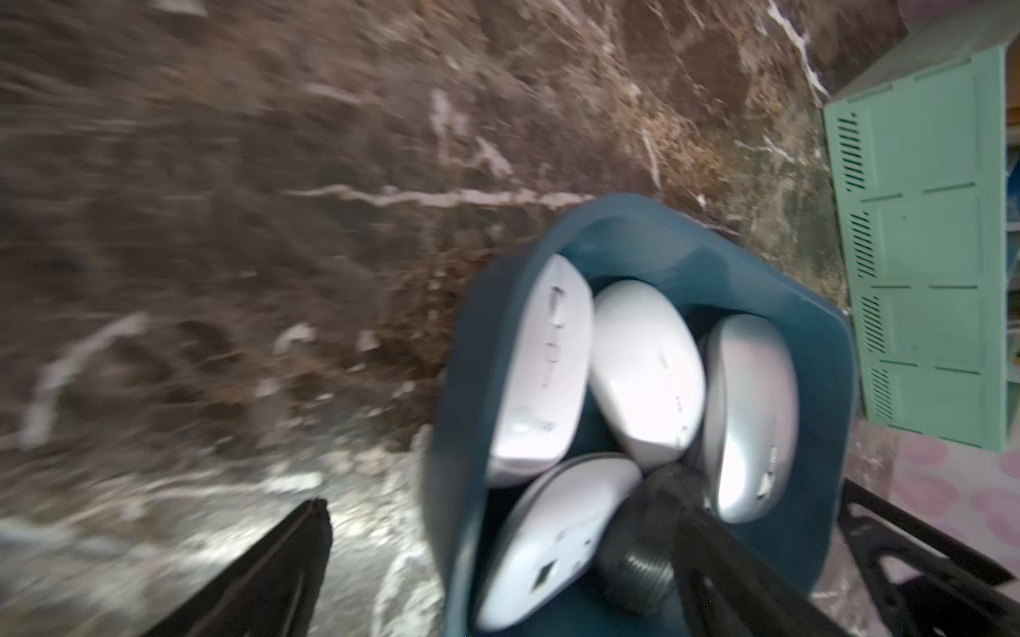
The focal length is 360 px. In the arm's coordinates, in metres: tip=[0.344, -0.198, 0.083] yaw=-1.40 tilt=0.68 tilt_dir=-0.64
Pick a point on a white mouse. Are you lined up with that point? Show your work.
White mouse: pixel (646, 359)
Where the gripper would land if lowered vertically: (419, 439)
Error right in the image ≈ 0.102 m
Error up in the image ≈ 0.029 m
Image right, in the arm's axes = (cos(yaw), sin(yaw)) = (cos(-1.40), sin(-1.40)) = (0.170, -0.985)
Image up, in the arm's axes = (-sin(yaw), cos(yaw)) = (0.985, 0.170)
Move = error right × image right + error up × image up = 0.102 × (0.170, -0.985) + 0.029 × (0.985, 0.170) = (0.046, -0.096) m
Goal = tip + move = (0.344, -0.198) + (0.046, -0.096) = (0.390, -0.294) m
Length of the move = √(0.046² + (-0.096)²) = 0.106 m
Lined up (within 0.02 m)? 0.106 ≥ 0.02, so no
